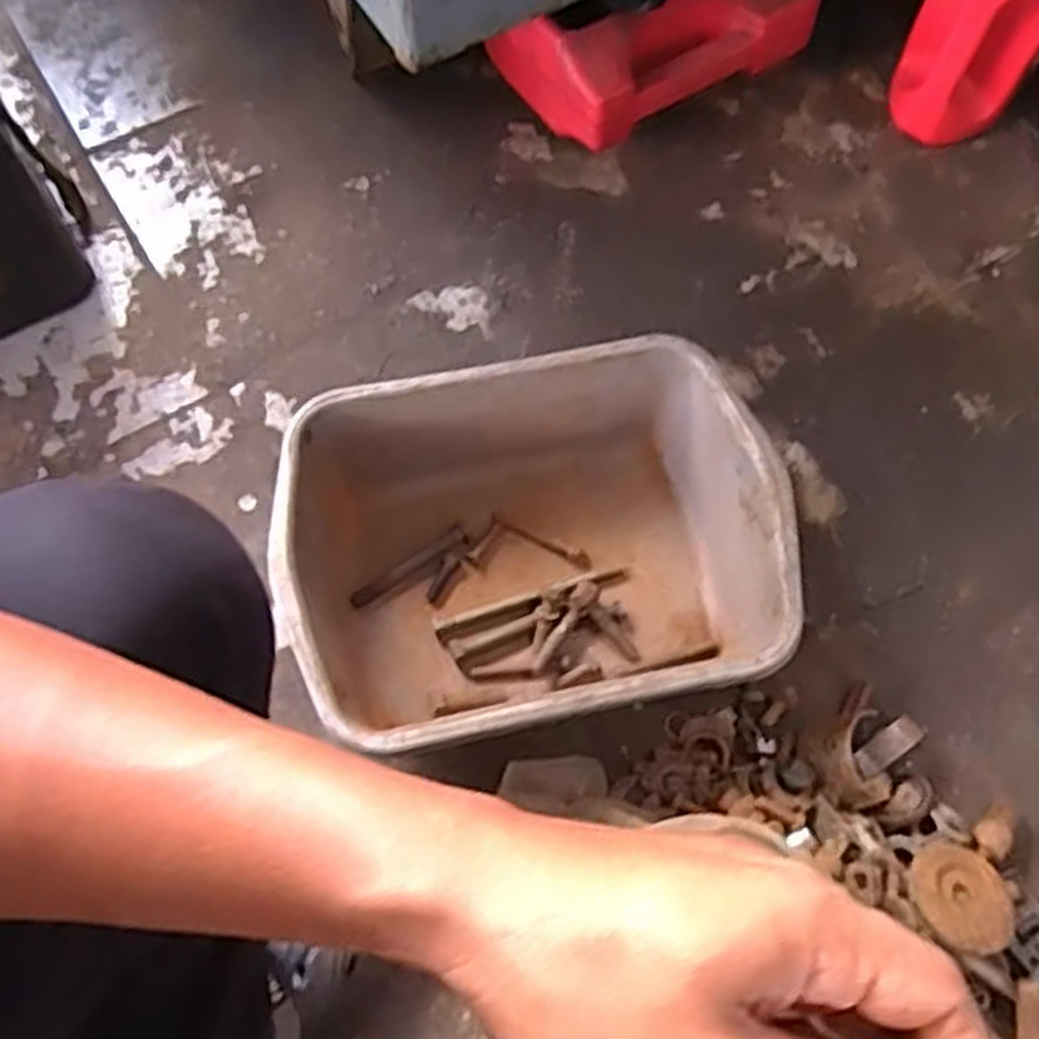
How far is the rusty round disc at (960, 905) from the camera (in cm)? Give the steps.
Endpoints: (960, 845), (960, 953)
True size ≈ 7.2 cm
Apparent size = 953 − 845 = 108 px
Focal length ≈ 960 px
Depth = focal length × true size ÷ apparent size = 960 × 7.2 ÷ 108 = 64.0 cm
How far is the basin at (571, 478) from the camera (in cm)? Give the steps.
Endpoints: (270, 590), (794, 500)
True size ≈ 39.6 cm
Apparent size = √((794 − 270)² + (590 − 500)²) = 532 px
Depth = focal length × true size ÷ apparent size = 960 × 39.6 ÷ 532 = 71.5 cm
